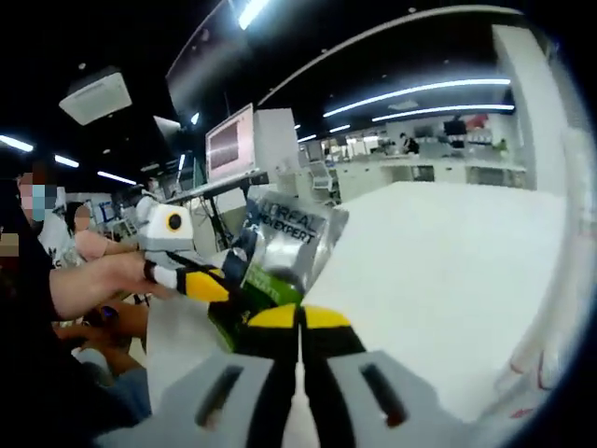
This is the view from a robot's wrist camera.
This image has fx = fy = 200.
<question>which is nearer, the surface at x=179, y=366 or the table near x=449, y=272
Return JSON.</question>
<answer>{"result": "surface at x=179, y=366"}</answer>
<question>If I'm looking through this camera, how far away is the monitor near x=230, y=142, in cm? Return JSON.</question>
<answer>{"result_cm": 67.2}</answer>
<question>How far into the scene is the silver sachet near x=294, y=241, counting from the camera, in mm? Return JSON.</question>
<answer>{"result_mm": 153}</answer>
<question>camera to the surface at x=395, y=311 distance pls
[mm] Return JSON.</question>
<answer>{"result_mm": 199}</answer>
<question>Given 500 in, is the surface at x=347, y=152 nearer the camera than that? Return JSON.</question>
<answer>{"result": true}</answer>
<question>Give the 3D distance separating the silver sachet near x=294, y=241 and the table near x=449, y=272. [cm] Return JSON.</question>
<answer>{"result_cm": 25.2}</answer>
